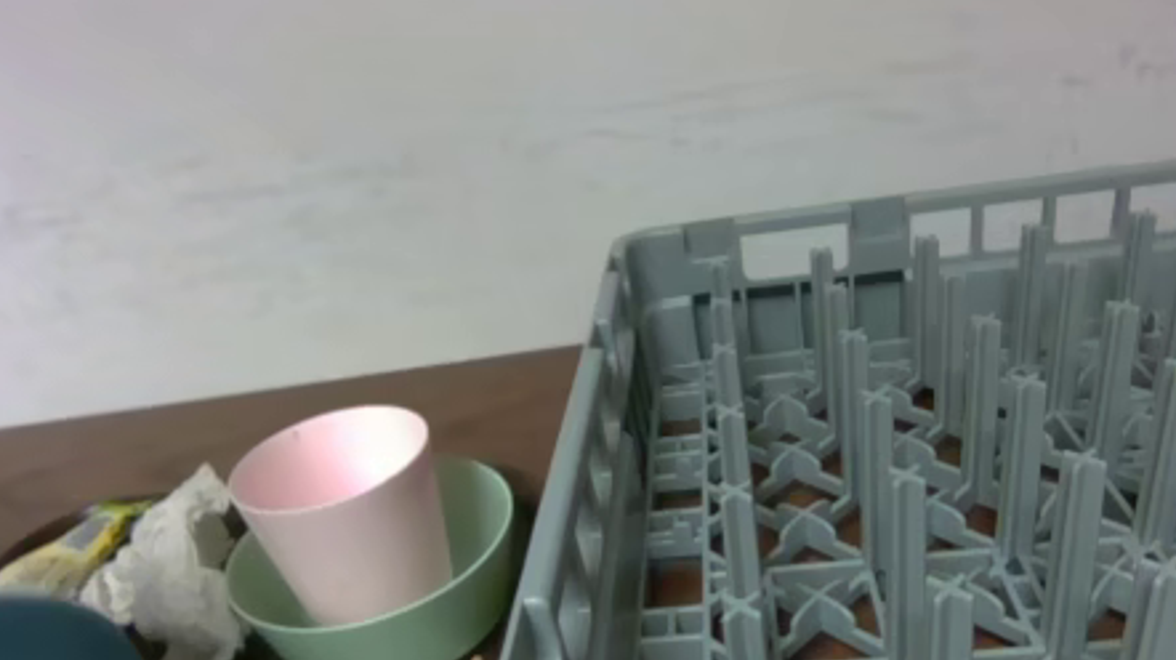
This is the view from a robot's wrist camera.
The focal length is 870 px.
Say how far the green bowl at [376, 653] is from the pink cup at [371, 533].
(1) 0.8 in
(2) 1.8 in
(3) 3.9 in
(2) 1.8 in
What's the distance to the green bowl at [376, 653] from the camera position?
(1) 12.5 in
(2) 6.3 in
(1) 12.5 in
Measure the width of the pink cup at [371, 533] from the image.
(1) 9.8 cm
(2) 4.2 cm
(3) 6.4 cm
(3) 6.4 cm
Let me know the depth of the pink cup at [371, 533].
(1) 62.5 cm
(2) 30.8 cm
(2) 30.8 cm
